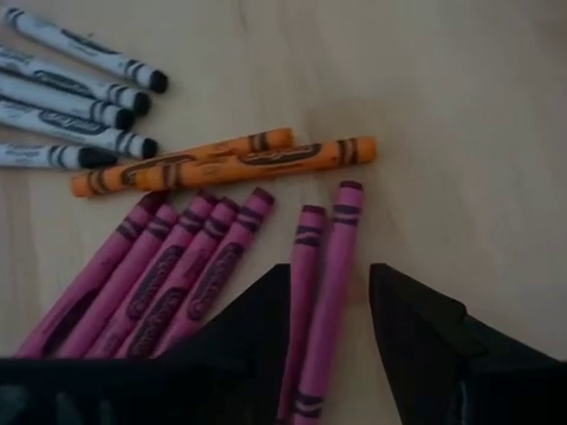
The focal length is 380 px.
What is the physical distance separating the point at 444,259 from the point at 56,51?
0.18 metres

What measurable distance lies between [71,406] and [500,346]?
6.0cm

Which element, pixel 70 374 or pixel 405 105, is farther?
pixel 405 105

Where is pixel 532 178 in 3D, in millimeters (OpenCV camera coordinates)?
(87, -12, 128)

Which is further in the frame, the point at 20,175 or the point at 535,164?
the point at 20,175

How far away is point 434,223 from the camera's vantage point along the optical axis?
0.13 m

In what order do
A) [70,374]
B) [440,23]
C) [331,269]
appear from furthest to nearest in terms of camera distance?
1. [440,23]
2. [331,269]
3. [70,374]

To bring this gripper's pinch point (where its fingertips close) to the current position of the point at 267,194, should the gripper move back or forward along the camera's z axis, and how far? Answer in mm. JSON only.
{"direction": "forward", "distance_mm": 27}

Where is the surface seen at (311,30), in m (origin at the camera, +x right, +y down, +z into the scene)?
(0.011, -0.073, 0.153)

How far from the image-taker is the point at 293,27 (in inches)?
6.06

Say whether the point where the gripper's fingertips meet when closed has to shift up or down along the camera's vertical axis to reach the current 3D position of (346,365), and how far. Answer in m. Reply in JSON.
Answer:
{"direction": "down", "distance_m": 0.030}

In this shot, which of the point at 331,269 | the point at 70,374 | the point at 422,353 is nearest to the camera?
the point at 70,374

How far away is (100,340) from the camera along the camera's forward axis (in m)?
0.13

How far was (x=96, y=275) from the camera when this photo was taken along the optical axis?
0.14 metres

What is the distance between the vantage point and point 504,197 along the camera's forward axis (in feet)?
0.42

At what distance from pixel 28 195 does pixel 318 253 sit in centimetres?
11.5

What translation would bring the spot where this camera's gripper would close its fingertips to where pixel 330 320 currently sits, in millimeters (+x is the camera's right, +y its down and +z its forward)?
(-1, 15, 13)

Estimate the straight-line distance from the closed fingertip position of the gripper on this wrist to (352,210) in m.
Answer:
0.03

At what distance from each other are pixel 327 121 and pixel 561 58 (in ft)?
0.29

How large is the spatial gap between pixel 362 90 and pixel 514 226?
73 mm

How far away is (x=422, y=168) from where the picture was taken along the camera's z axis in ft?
0.44

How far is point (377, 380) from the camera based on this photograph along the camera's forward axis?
122mm

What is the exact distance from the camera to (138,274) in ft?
0.44

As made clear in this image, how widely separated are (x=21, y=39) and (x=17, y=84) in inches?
1.09

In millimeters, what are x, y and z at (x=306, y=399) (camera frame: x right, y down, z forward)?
(7, 58, 118)

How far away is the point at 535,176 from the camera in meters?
0.13

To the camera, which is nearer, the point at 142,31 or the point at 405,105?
the point at 405,105
